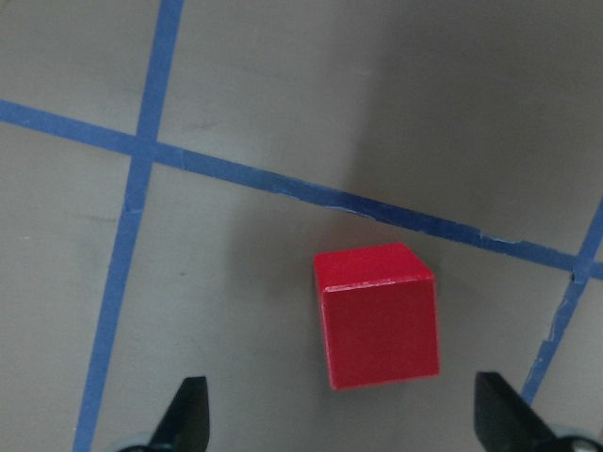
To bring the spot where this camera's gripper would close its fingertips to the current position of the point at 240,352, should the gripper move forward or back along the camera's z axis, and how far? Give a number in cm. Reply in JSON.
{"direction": "forward", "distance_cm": 6.7}

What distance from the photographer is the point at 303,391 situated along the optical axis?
236 mm

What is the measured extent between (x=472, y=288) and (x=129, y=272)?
0.17 meters

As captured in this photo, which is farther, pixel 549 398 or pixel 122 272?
pixel 549 398

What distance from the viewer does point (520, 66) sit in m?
0.20

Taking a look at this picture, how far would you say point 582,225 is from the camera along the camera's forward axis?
0.22 m

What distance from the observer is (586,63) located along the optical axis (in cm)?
20.3

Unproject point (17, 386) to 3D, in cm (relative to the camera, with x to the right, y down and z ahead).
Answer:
(-14.9, 8.3, 22.4)

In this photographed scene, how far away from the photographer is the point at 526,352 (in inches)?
9.45

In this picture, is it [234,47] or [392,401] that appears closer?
[234,47]

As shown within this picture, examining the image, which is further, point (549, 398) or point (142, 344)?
point (549, 398)

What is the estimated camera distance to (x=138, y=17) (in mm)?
185

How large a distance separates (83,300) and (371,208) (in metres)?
0.15

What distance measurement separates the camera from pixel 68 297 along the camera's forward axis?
21.4 centimetres

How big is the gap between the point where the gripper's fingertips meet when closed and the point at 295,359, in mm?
74

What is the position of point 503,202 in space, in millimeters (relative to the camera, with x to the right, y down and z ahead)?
(99, -11, 217)

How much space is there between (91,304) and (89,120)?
0.293ft

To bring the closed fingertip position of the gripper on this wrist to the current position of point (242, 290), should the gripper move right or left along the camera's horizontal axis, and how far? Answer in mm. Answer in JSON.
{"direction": "left", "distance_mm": 44}

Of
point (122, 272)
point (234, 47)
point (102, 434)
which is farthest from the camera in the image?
point (102, 434)

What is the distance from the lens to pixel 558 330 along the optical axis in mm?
238

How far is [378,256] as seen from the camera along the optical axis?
199 millimetres

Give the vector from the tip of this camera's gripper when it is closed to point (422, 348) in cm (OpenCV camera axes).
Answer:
(3.4, -0.9, 1.2)

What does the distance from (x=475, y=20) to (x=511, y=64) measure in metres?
0.03

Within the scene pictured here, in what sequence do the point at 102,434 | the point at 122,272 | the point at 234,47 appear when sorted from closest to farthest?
the point at 234,47 < the point at 122,272 < the point at 102,434

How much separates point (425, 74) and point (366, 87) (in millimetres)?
27

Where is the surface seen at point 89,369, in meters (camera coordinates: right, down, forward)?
(-0.112, 0.074, 0.224)

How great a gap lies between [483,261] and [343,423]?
118mm
